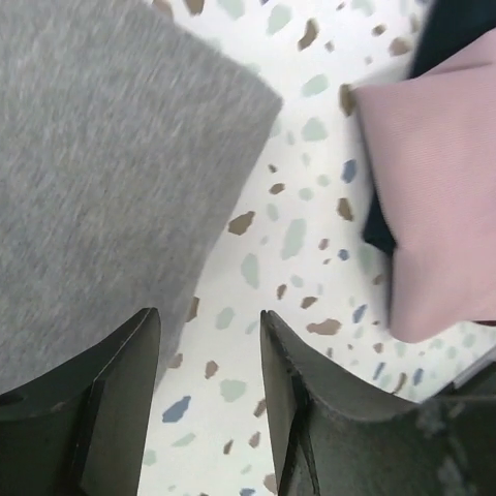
Must the end effector translate rightward to align with the pink cloth near <459, 136>? (yes/no)
Answer: yes
Distance from the jaw tips to the pink cloth near <459, 136> along the approach axis? (in mm)
Answer: 137 mm along the approach axis.
How far is the grey cloth near <78, 144> laterally from where the fingertips are? (in mm)
Answer: Something like 53 mm to the left.
